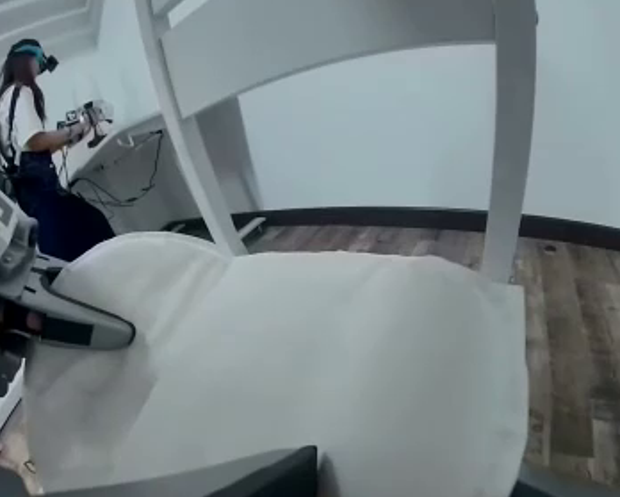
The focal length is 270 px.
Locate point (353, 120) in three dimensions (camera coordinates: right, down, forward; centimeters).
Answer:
(16.6, -55.7, 115.1)

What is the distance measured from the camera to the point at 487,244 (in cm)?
20.0

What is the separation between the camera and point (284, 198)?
163.0 centimetres

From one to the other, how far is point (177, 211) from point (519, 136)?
258.4 centimetres

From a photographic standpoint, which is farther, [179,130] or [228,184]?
[228,184]

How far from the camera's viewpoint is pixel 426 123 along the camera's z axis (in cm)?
98.3

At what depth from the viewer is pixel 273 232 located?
1730 millimetres

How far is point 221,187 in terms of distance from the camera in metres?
1.87

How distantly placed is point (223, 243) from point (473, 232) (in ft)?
3.53

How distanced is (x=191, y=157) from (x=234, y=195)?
1.57 meters

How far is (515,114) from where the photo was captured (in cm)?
14.5

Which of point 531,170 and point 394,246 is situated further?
point 394,246

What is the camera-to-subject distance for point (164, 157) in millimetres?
2045

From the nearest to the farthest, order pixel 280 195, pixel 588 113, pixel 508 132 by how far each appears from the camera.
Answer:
pixel 508 132 → pixel 588 113 → pixel 280 195

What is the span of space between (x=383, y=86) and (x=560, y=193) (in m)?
0.81

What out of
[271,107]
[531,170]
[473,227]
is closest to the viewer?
[531,170]

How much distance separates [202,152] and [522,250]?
1.10m

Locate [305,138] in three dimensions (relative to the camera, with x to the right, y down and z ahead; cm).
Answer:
(-3.4, -53.3, 133.1)

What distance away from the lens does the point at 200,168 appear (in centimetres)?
34.6

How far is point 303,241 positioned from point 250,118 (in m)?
0.71

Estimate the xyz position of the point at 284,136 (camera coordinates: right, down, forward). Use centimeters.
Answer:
(-14.0, -56.3, 139.1)

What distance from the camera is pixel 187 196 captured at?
218.1cm

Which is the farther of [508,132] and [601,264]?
[601,264]
